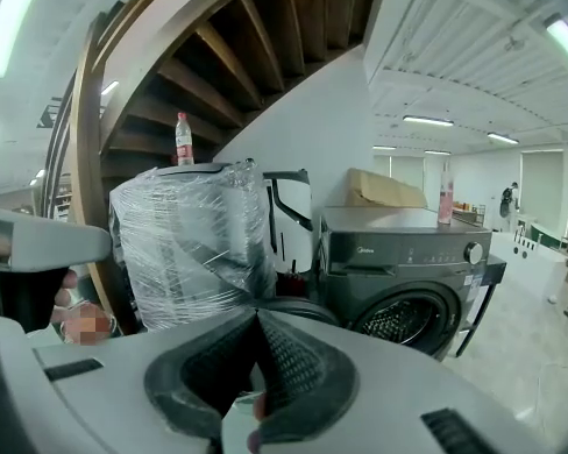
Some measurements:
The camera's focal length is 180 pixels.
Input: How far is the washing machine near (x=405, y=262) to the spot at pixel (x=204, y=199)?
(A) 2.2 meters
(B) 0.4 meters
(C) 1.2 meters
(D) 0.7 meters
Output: (D) 0.7 meters
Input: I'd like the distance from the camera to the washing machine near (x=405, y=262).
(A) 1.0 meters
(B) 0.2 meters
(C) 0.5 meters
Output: (C) 0.5 meters
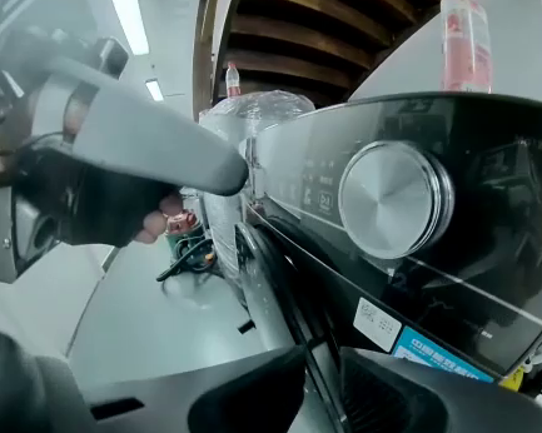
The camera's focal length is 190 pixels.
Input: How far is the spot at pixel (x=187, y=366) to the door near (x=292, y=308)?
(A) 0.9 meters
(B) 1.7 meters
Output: (A) 0.9 meters
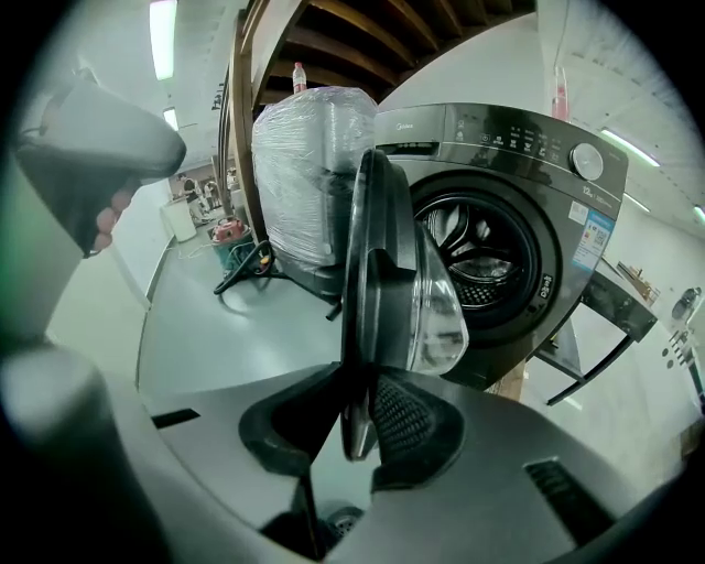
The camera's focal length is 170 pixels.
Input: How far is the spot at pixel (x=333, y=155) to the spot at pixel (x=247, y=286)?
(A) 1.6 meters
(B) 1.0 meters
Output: (B) 1.0 meters
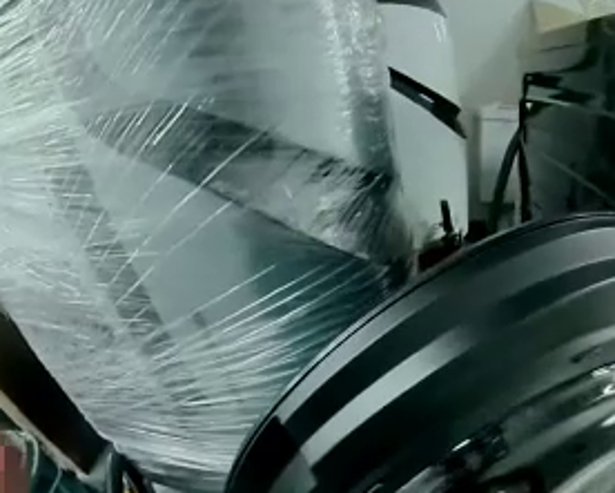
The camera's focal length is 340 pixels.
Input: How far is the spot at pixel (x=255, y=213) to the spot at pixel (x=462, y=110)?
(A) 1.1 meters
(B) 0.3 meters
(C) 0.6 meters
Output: (A) 1.1 meters
